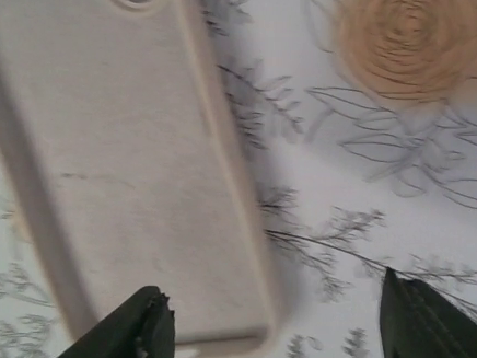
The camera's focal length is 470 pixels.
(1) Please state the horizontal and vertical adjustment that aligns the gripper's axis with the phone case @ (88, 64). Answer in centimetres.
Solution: The alignment correction needed for the phone case @ (88, 64) in the gripper's frame is 5.9 centimetres left and 3.3 centimetres up.
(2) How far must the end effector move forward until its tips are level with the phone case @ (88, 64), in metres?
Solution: About 0.063 metres.
